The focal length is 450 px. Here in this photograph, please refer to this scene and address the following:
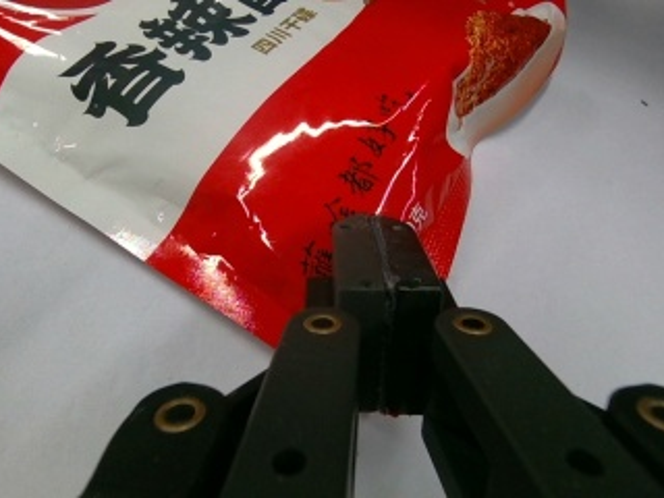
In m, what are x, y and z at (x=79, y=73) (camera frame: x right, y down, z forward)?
(-0.066, -0.046, 0.116)

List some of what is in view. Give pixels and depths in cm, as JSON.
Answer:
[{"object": "pouch", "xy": [279, 133], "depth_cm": 11.3}]

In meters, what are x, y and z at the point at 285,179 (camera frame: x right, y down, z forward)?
(-0.011, -0.017, 0.109)

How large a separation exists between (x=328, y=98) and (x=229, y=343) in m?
0.068

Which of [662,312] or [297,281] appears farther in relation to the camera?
[662,312]

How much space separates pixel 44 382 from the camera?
0.303ft

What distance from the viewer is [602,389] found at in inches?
4.58

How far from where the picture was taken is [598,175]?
0.150 m

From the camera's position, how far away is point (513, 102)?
14.8 cm

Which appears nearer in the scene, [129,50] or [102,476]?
[102,476]

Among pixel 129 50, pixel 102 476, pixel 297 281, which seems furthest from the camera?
pixel 129 50

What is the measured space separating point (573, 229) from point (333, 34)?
9.3cm

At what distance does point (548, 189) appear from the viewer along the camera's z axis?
143mm

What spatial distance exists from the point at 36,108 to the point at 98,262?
0.045 meters

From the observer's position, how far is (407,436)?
102 millimetres

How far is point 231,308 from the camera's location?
104mm

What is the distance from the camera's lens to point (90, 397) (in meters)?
0.093

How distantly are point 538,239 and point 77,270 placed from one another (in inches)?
4.90
